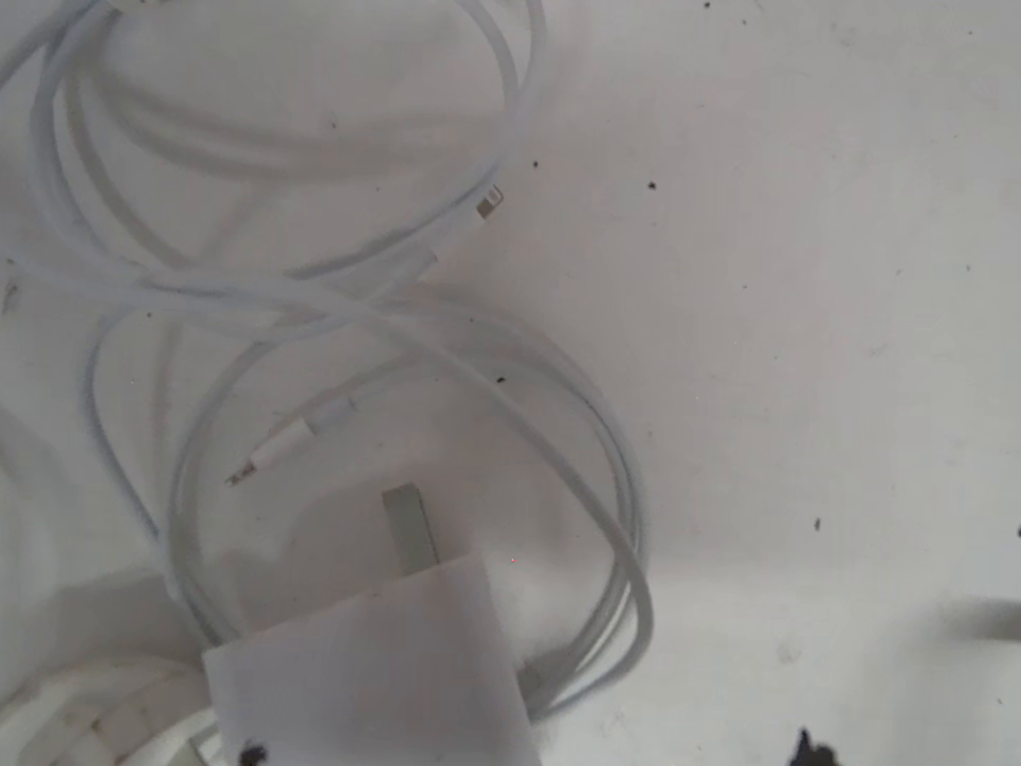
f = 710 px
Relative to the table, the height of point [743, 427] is 0.0 cm.
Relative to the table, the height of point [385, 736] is 3.2 cm.
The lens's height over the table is 15.2 cm.
